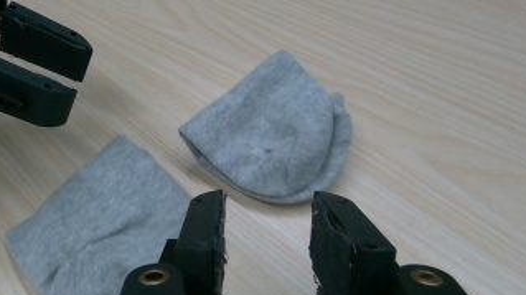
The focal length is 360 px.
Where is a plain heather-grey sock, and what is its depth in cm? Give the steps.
Pixel: (98, 231)
Endpoints: (39, 290), (163, 171)
Apparent size = √((163 − 39)² + (290 − 171)²) = 172 px
Real size ≈ 7.4 cm
Distance = focal length × real size ÷ apparent size = 360 × 7.4 ÷ 172 = 15.5 cm
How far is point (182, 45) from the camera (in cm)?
26.7
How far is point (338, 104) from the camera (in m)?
0.191
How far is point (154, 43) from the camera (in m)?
0.270
